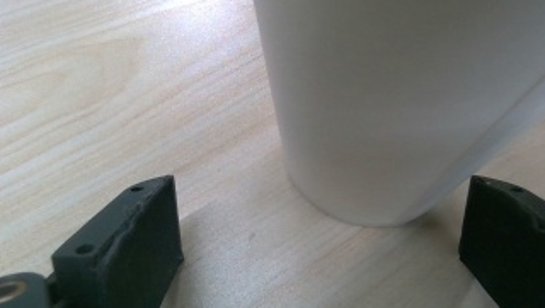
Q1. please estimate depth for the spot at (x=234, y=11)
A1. Around 15.9 cm.

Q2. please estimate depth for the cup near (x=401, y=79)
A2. Around 5.6 cm.

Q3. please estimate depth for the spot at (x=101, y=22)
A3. Around 16.0 cm.

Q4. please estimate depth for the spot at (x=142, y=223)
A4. Around 7.3 cm.

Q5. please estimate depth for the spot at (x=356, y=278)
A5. Around 10.2 cm.

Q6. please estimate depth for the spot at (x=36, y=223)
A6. Around 11.3 cm.

